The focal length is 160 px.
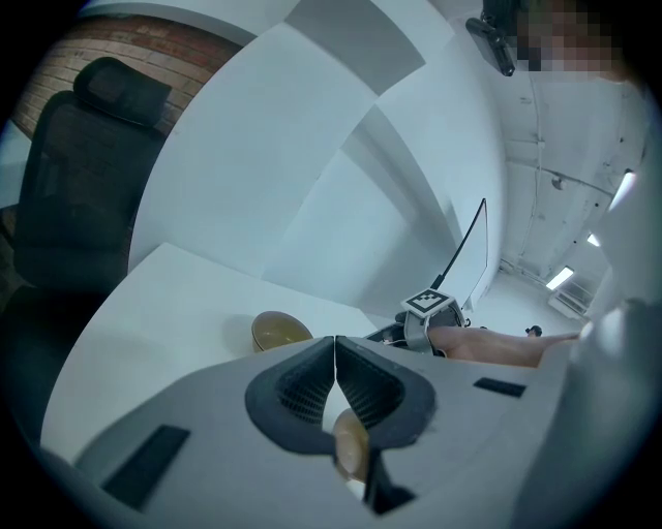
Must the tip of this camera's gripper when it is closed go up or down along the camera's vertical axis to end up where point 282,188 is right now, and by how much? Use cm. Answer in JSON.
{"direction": "up", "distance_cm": 25.3}

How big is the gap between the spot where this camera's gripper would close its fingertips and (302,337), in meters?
0.214

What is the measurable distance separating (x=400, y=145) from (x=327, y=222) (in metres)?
0.465

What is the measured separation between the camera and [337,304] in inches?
26.70

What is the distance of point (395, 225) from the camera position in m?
0.875

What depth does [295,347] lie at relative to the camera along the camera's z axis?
89 mm

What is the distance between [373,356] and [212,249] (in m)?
0.471

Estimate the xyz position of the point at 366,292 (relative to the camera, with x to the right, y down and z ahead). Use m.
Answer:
(0.224, 0.207, 1.021)

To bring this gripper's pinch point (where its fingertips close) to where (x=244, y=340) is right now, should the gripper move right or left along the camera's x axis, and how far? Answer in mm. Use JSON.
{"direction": "left", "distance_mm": 171}

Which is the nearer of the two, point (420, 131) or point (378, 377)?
point (378, 377)

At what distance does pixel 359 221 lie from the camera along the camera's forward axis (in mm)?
759

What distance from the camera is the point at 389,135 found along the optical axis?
20.29 inches

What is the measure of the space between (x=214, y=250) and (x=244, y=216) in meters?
0.130

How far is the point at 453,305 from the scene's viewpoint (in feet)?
0.655

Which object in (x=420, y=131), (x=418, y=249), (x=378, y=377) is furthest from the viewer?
(x=418, y=249)

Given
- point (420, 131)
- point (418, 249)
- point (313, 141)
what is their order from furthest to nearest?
point (418, 249)
point (420, 131)
point (313, 141)

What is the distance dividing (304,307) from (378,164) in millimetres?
708

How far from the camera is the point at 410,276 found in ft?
3.853

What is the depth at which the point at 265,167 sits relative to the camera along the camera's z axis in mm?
346

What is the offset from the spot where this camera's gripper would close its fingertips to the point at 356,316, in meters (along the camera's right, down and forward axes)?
(0.095, 0.191, 0.560)

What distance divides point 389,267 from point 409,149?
69.9 cm

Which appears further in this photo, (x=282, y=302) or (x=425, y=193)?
(x=425, y=193)

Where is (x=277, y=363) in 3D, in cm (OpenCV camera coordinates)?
(-2.9, 5.3, 7.1)

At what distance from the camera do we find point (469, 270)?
3.797ft

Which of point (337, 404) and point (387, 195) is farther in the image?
point (387, 195)

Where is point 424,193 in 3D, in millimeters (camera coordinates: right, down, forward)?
(511, -384, 760)

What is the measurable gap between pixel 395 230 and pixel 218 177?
88.1 cm
